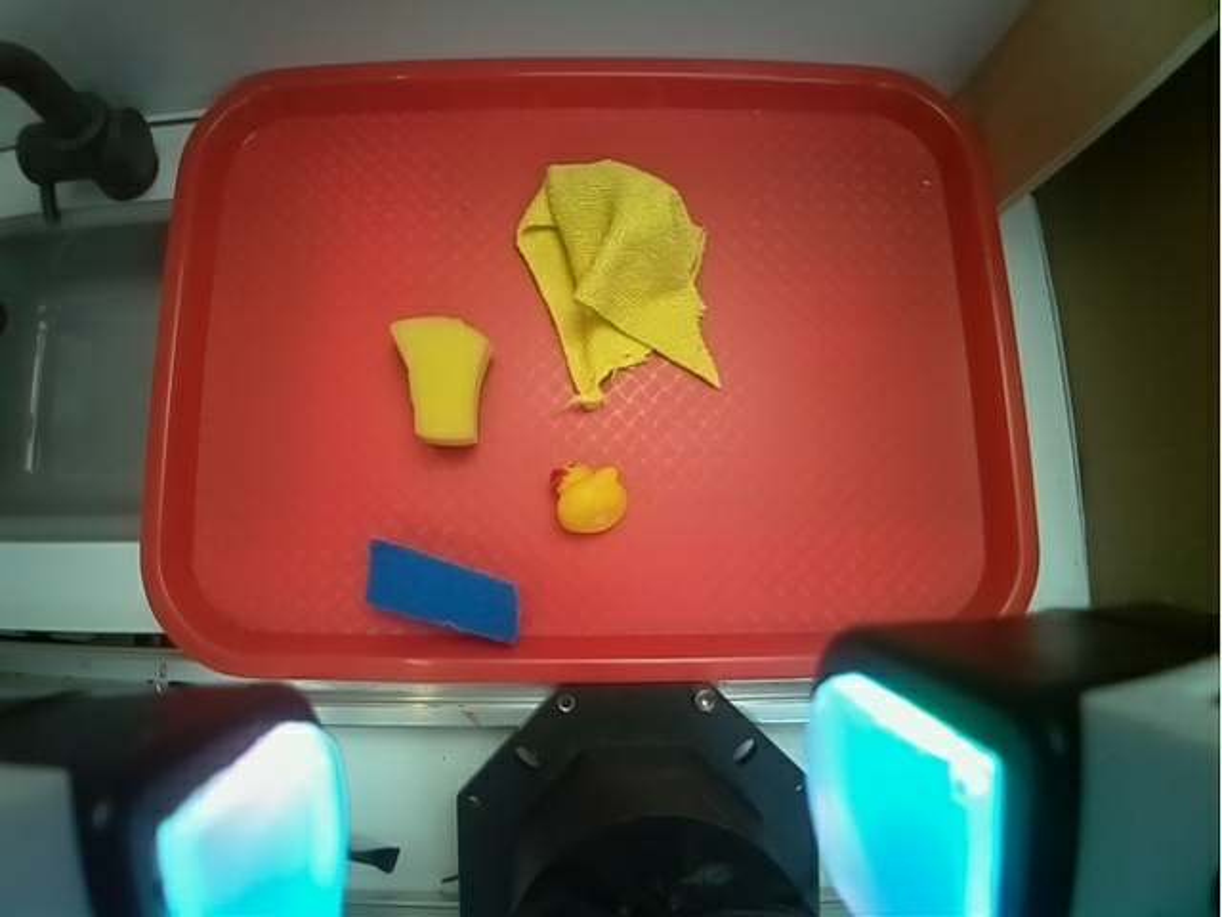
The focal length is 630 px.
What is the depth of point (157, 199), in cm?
30.9
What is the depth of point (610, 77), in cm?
31.1
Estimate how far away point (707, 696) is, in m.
0.268
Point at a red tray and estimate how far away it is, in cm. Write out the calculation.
Location: (955, 381)
Edge pixels: (157, 372), (1016, 372)
Apparent span = 1016 - 157 = 859 px
Actual span ≈ 40.9 cm
Depth = focal length · actual span / apparent span = 630 · 40.9 / 859 = 30.0 cm
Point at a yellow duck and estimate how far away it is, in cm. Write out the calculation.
Location: (589, 499)
Edge pixels: (556, 499), (627, 499)
Apparent span = 627 - 556 = 71 px
Actual span ≈ 3.2 cm
Depth = focal length · actual span / apparent span = 630 · 3.2 / 71 = 28.4 cm
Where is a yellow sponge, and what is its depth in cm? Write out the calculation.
Location: (443, 381)
Edge pixels: (441, 318), (441, 444)
Apparent span = 444 - 318 = 126 px
Actual span ≈ 5.8 cm
Depth = focal length · actual span / apparent span = 630 · 5.8 / 126 = 29.0 cm
